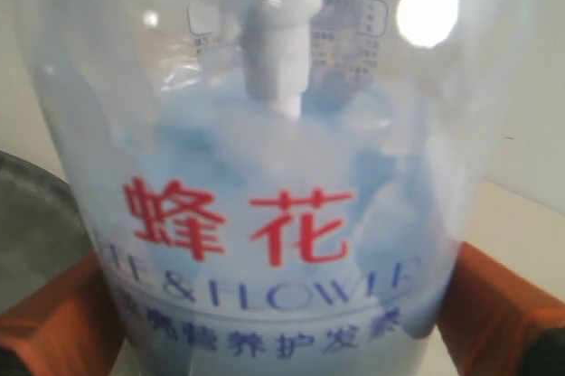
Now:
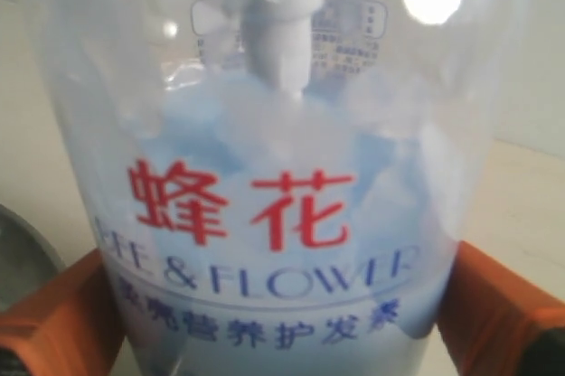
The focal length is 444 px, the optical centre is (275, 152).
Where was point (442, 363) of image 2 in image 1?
out of view
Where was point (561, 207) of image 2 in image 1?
out of view
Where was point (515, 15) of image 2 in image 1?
out of view
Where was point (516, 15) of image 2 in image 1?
out of view
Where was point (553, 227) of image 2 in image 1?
out of view
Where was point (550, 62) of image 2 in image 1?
out of view
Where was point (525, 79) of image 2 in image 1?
out of view
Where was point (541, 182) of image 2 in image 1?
out of view
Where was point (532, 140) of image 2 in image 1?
out of view
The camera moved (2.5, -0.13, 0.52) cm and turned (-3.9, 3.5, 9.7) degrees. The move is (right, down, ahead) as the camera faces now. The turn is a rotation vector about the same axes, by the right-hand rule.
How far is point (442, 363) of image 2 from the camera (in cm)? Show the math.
In image 1: out of view, so can't triangulate
Estimated depth ~ 21.5 cm
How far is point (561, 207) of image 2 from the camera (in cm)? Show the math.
In image 1: out of view, so can't triangulate
Estimated depth ~ 33.6 cm
